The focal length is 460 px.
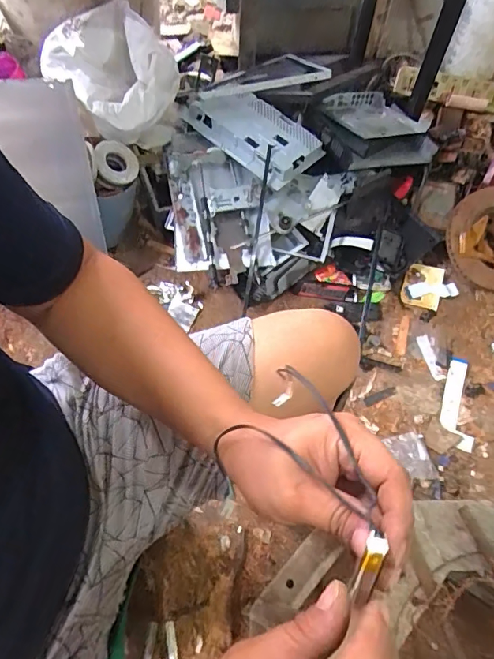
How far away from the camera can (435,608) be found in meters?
0.47

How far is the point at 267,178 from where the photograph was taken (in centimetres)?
101.8

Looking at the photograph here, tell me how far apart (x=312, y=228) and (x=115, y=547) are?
80.8 centimetres

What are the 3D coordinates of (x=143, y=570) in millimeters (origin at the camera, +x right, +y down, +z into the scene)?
(-165, 382, 737)

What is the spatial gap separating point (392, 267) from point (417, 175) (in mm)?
232

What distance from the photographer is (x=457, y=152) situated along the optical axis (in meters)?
1.13

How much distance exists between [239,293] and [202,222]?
6.98 inches

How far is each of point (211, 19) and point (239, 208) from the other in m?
1.26

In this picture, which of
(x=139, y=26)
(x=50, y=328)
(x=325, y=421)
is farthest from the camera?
(x=139, y=26)

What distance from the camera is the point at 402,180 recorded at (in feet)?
3.61

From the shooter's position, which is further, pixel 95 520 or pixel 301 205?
pixel 301 205

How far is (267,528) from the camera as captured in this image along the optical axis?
827mm

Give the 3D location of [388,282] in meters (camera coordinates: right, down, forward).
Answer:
(0.340, -0.112, 1.098)

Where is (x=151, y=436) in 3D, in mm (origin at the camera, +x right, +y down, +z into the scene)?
(-91, 101, 439)

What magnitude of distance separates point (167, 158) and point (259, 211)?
24.9 cm

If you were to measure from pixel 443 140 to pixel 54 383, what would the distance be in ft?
3.63

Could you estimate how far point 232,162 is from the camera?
41.86 inches

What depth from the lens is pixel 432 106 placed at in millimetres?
1225

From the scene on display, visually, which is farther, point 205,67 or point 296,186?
point 205,67

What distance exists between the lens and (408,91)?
1.21 m

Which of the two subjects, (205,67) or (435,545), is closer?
(435,545)

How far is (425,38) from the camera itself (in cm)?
146.2

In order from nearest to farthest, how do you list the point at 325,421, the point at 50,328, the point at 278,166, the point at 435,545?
the point at 325,421 < the point at 50,328 < the point at 435,545 < the point at 278,166
